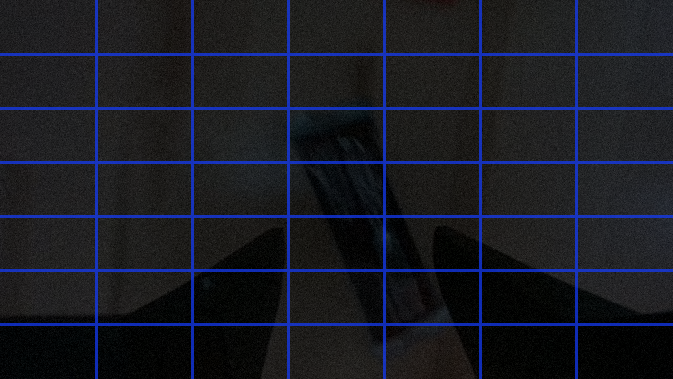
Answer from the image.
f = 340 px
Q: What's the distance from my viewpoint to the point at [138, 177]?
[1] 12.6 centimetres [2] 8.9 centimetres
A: [1] 12.6 centimetres
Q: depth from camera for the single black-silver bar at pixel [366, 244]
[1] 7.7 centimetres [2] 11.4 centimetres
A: [2] 11.4 centimetres
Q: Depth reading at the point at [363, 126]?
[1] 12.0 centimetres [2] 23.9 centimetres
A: [1] 12.0 centimetres
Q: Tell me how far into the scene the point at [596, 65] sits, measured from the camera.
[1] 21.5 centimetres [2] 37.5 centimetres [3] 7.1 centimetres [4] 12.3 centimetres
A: [4] 12.3 centimetres
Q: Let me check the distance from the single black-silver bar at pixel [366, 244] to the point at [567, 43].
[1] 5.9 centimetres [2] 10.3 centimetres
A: [2] 10.3 centimetres
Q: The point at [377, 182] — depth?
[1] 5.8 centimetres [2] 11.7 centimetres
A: [2] 11.7 centimetres
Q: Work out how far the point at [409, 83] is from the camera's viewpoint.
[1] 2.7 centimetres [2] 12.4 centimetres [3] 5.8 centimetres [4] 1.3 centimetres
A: [2] 12.4 centimetres
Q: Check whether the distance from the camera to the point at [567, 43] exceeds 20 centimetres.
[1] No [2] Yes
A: [1] No
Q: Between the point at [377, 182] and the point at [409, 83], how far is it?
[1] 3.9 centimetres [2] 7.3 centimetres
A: [1] 3.9 centimetres
